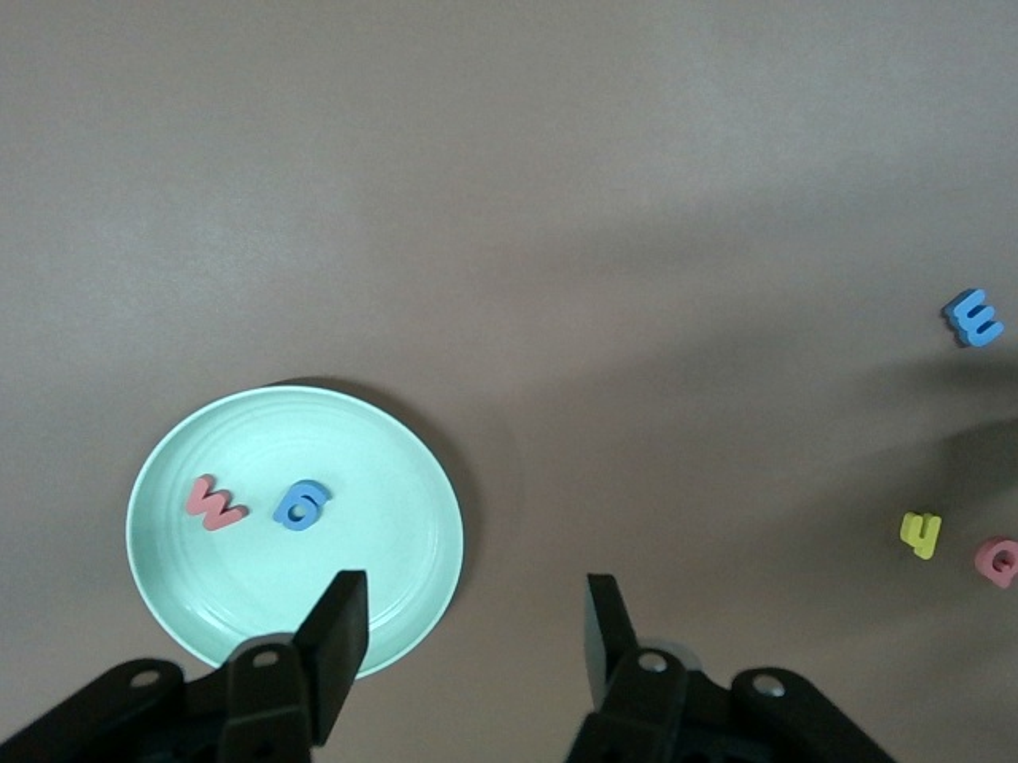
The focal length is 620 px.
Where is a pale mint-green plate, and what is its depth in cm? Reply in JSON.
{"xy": [225, 587], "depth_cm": 39.6}
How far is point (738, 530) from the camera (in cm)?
43.0
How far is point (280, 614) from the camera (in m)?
0.405
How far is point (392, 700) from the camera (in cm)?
43.0
